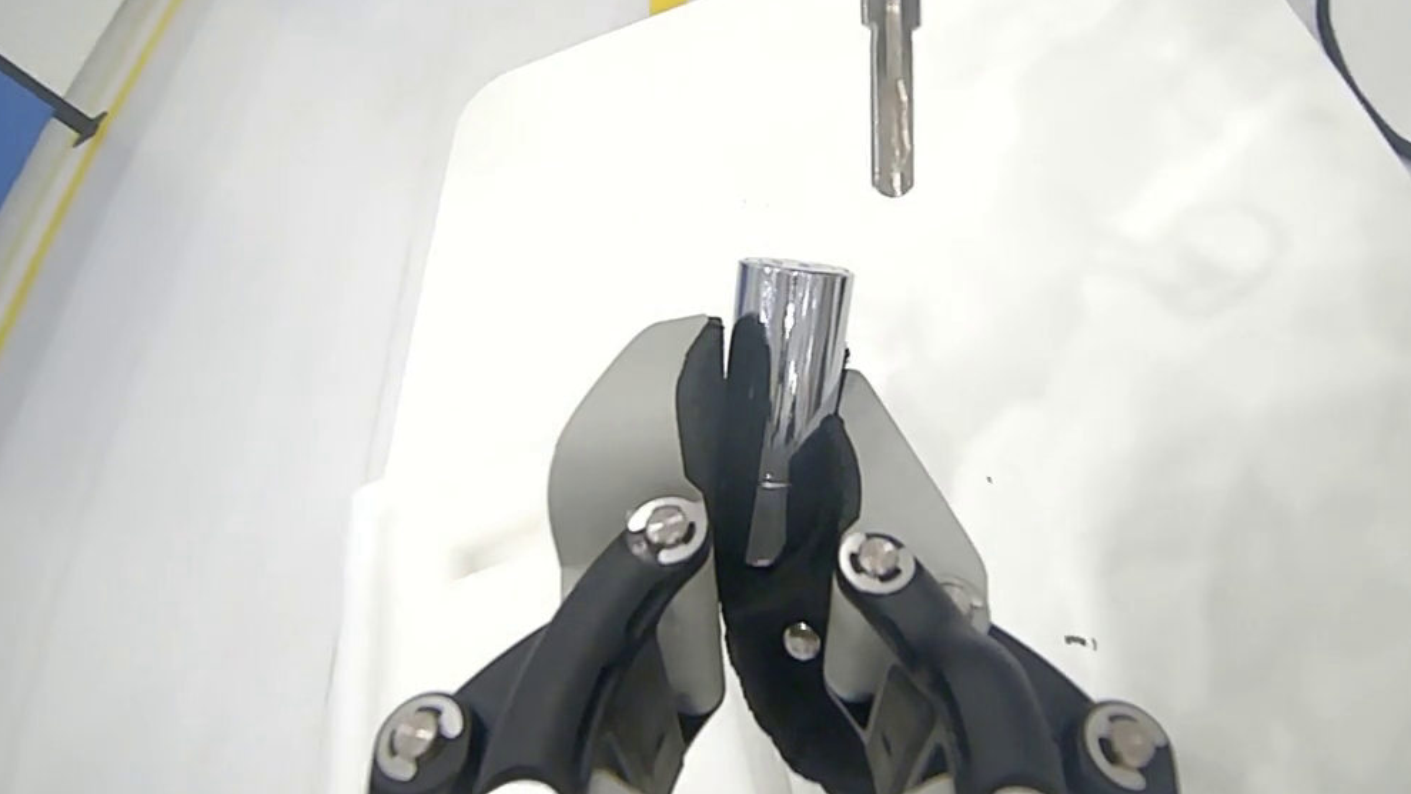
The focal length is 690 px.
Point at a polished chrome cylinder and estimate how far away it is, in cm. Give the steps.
Location: (798, 307)
Endpoints: (771, 563), (796, 263)
Size in pixels = sqrt((796 - 771)**2 + (563 - 263)**2) = 301 px
True size ~ 4.8 cm
Distance = focal length * true size / size in pixels = 690 * 4.8 / 301 = 11.0 cm
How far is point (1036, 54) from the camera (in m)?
0.426
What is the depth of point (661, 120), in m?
0.511
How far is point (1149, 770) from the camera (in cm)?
7.0
